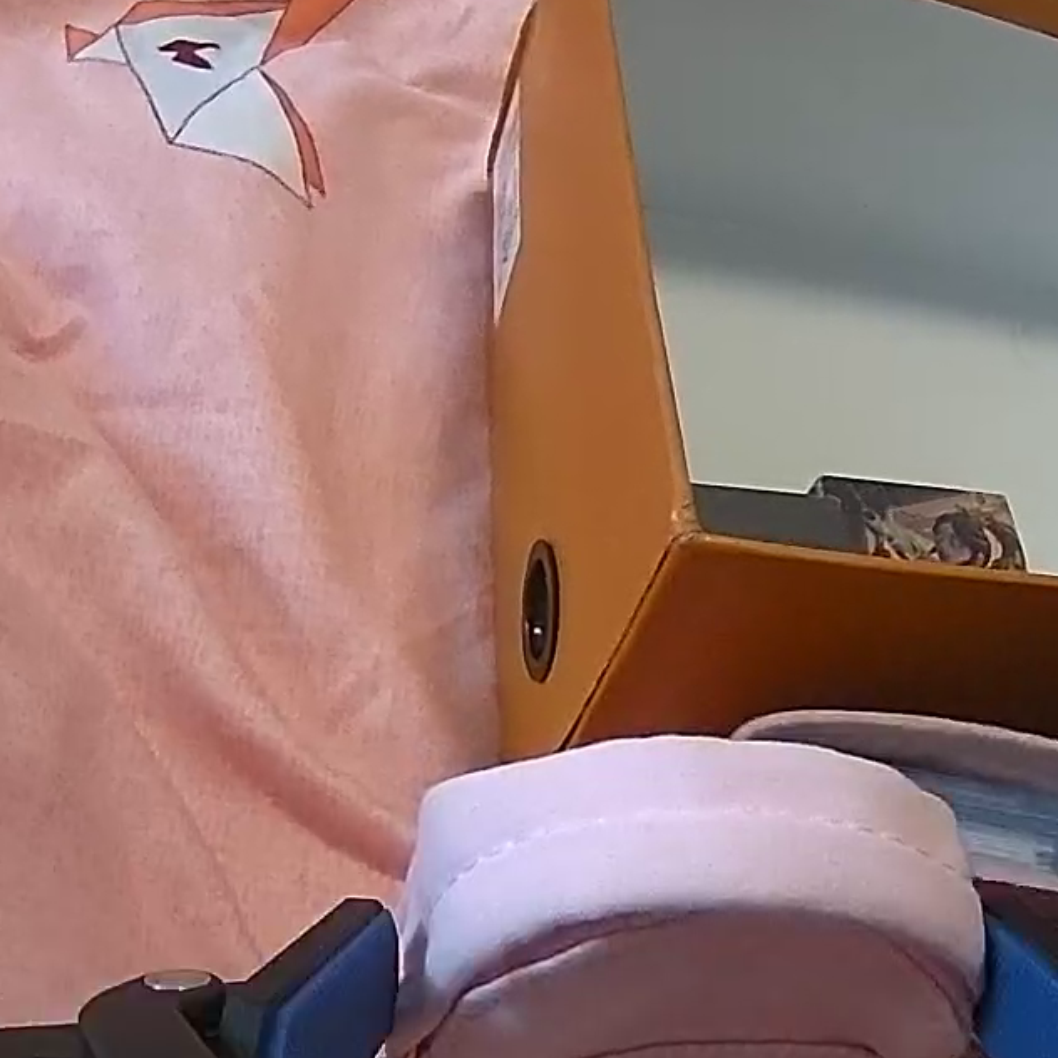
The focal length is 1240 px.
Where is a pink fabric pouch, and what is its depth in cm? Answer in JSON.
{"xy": [690, 981], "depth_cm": 12.4}
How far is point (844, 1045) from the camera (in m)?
0.132
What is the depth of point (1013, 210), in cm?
37.1
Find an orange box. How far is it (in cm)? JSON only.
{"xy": [586, 400], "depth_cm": 21.0}
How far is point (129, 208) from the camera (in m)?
0.269
